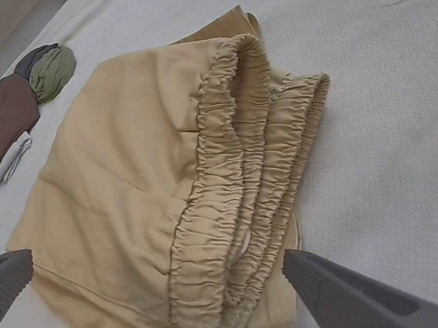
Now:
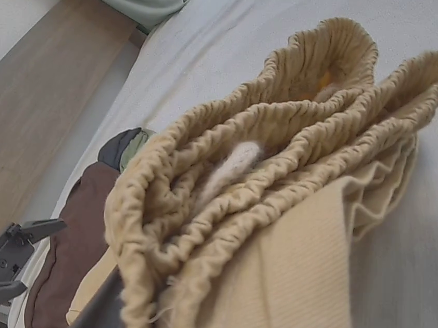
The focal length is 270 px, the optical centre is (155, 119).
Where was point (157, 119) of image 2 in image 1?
[75, 39]
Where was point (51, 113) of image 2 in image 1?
out of view
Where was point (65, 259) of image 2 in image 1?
out of view
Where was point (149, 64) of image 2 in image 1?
out of view
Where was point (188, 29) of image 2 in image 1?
out of view
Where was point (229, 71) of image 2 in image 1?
out of view
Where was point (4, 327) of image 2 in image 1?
out of view
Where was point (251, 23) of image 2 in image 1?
out of view
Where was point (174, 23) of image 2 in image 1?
out of view
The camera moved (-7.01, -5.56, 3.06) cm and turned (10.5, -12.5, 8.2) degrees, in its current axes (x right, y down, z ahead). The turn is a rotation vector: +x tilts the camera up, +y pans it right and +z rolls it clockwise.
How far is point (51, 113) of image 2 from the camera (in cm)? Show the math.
Same point in image 1: out of view, so can't triangulate
Estimated depth ≈ 102.2 cm
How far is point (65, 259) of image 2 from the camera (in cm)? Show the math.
Same point in image 1: out of view, so can't triangulate
Estimated depth ≈ 46.5 cm
